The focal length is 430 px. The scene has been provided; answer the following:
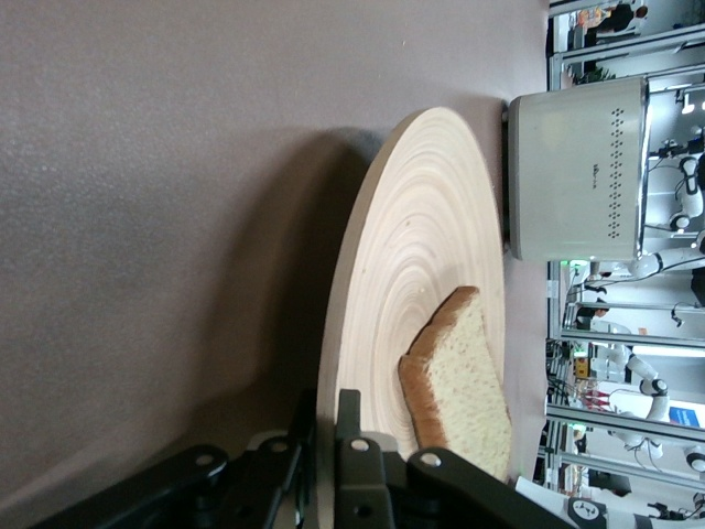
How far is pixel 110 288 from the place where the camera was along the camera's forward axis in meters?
0.12

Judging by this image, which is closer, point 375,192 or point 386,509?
point 386,509

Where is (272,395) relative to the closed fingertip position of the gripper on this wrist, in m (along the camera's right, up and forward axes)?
(-0.024, 0.010, 0.011)

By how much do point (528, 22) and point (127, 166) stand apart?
0.96 m

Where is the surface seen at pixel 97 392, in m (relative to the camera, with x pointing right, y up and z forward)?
(-0.069, -0.033, 0.112)

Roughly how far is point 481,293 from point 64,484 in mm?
326

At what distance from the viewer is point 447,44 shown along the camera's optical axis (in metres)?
0.38

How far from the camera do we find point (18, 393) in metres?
0.10

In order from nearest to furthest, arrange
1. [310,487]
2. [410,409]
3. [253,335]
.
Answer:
[310,487] < [253,335] < [410,409]

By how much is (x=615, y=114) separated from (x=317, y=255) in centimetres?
53.4

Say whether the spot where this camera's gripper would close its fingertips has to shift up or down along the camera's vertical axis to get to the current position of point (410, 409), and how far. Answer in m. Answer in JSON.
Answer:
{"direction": "down", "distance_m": 0.025}

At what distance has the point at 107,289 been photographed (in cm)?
11.4

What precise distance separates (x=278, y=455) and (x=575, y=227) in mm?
605

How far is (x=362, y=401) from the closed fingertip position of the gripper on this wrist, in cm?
5.1

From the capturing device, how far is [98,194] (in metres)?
0.11

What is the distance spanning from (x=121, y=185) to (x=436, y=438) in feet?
0.75

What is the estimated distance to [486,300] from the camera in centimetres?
37.9

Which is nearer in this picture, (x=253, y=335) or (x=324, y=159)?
(x=253, y=335)

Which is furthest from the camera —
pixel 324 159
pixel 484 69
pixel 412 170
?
pixel 484 69

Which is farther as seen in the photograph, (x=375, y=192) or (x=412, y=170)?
(x=412, y=170)

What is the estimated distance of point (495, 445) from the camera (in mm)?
328

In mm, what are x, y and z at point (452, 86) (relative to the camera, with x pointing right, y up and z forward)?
(90, 170, 396)

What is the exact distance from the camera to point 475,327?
0.33m

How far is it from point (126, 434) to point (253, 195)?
9.1cm

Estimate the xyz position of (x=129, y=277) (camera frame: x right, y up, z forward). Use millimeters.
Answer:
(-64, -2, 120)

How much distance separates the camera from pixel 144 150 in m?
0.12

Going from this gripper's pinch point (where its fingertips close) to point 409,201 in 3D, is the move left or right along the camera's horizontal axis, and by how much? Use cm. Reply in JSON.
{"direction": "right", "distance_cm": 4.1}
